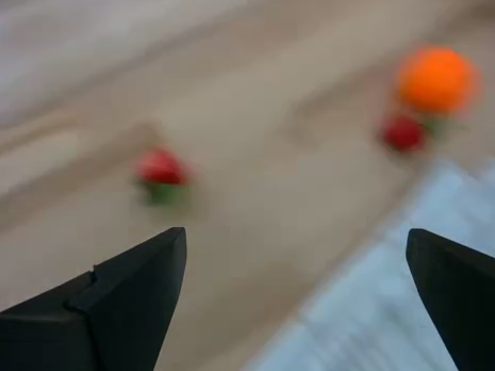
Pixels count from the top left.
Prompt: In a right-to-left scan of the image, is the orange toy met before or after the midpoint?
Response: before

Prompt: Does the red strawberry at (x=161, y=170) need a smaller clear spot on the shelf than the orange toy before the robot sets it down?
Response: yes

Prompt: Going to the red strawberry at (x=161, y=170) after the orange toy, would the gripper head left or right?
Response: left

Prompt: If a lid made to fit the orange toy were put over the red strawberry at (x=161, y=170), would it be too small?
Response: no

